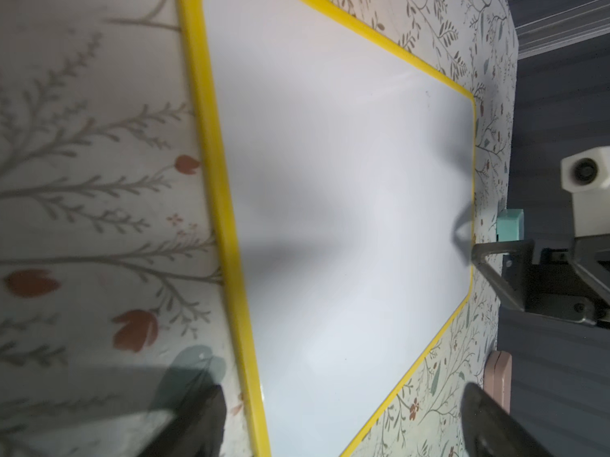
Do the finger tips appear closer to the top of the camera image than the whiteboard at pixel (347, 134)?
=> no
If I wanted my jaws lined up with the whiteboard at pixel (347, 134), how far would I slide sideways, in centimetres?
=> right 0.4
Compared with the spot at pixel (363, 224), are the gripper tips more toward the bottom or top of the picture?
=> bottom
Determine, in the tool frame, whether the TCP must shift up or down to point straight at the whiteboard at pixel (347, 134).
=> up
